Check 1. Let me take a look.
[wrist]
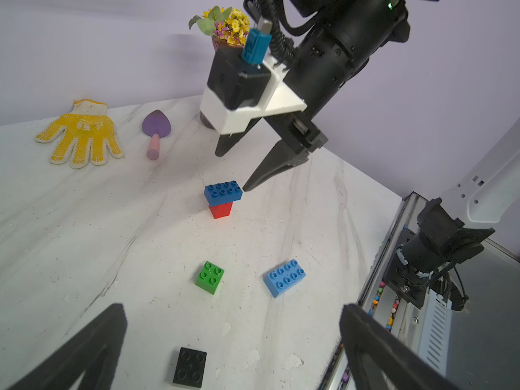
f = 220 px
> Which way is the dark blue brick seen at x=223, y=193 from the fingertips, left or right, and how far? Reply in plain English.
0.025 metres to the left.
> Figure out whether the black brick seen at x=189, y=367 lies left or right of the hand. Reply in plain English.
Looks like left.
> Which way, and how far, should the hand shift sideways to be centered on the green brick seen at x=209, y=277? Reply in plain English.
0.041 metres to the left, approximately.
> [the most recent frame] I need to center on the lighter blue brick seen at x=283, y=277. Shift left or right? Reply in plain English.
From what I can see, right.
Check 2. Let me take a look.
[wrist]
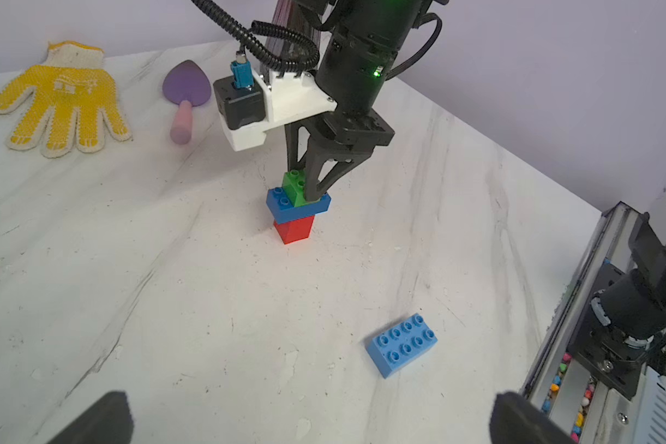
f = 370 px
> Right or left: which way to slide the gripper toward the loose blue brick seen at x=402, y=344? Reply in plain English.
My answer: right.
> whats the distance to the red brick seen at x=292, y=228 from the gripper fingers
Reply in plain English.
That's about 0.319 metres.
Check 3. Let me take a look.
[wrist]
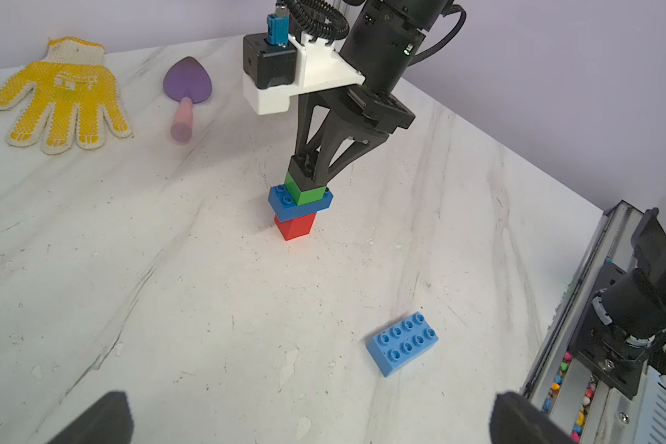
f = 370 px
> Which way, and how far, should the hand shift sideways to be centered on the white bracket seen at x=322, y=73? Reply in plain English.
Roughly 0.003 metres to the right.
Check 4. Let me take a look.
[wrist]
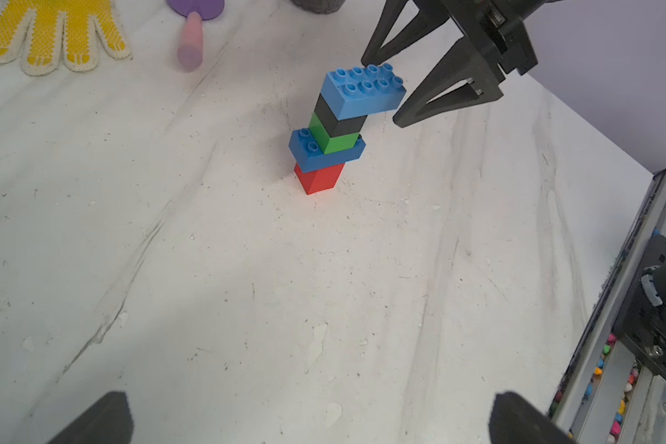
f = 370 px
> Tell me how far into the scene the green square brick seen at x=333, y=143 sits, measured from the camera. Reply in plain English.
Maybe 0.314 metres.
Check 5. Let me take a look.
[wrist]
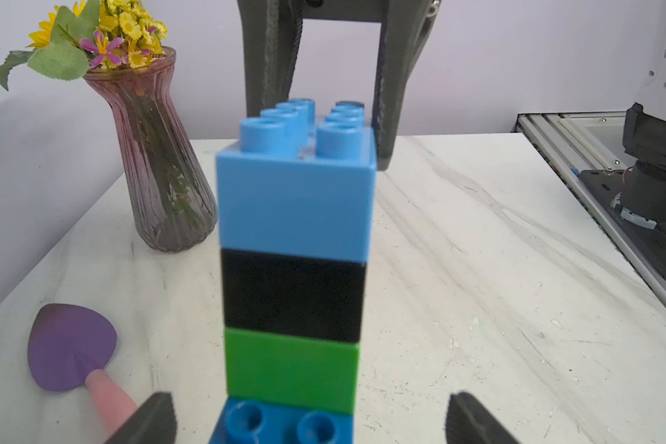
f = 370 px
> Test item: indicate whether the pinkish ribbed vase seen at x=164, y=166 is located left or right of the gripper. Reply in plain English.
Easy: left.
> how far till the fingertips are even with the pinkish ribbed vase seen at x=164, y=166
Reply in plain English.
0.339 metres along the approach axis.
